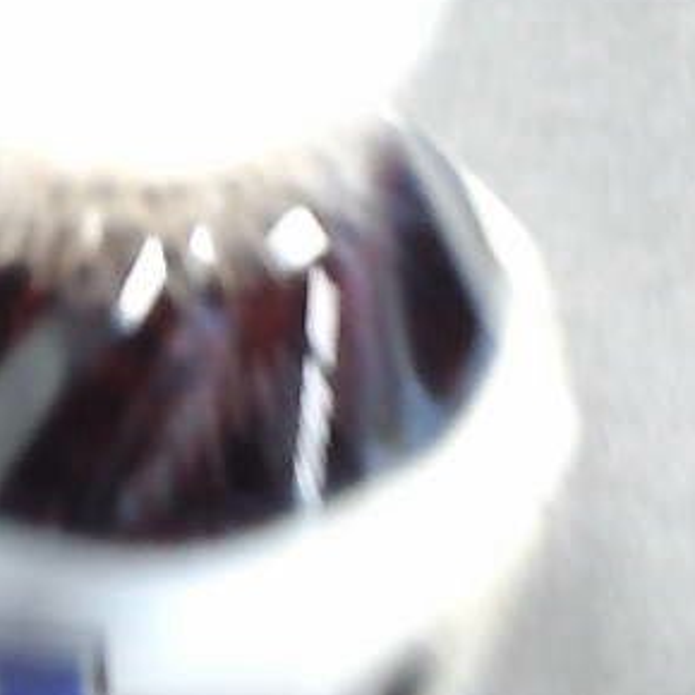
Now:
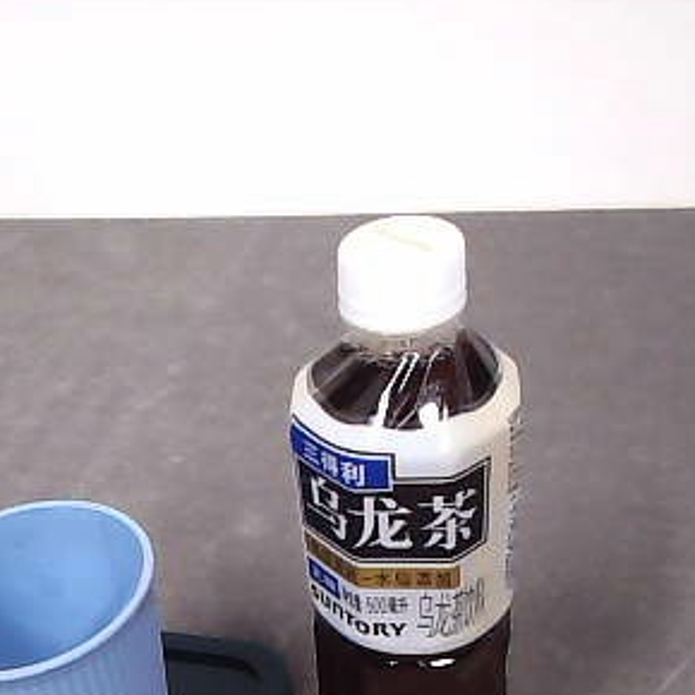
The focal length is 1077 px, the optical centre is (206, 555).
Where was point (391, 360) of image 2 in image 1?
[95, 263]
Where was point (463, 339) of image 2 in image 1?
[391, 163]
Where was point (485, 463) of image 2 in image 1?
[434, 643]
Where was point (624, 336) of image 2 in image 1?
[529, 81]
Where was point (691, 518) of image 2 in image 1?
[635, 410]
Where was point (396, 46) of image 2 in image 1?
out of view
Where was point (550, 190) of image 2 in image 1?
out of view
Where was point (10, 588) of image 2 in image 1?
out of view
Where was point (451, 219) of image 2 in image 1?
out of view
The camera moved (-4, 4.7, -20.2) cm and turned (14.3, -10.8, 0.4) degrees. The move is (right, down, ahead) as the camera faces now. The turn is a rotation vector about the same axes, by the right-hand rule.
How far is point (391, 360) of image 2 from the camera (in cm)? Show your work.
Same point in image 1: (95, 263)
Lens distortion: small
Corrected for the turn = (95, 263) rotated by (-14.3, 10.8, -0.4) degrees = (299, 540)
Disparity in y = 540 - 360 = 180 px
Pixels from centre = 540 - 555 = -15 px
Depth = (focal length * move down - pixels from centre * move ahead) / disparity = (1077 * 4.7 - (-15) * (-20.2)) / 180 = (5061.9 - 303) / 180 = 4758.9 / 180 = 26.4 cm
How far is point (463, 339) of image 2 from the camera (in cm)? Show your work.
Same point in image 1: (391, 163)
Lens distortion: small
Corrected for the turn = (391, 163) rotated by (-14.3, 10.8, -0.4) degrees = (591, 434)
Disparity in x = 591 - 463 = 128 px
Pixels from centre = 591 - 206 = 385 px
Depth = (focal length * move right - pixels from centre * move ahead) / disparity = (1077 * (-4) - 385 * (-20.2)) / 128 = (-4308 - (-7777)) / 128 = 3469 / 128 = 27.1 cm
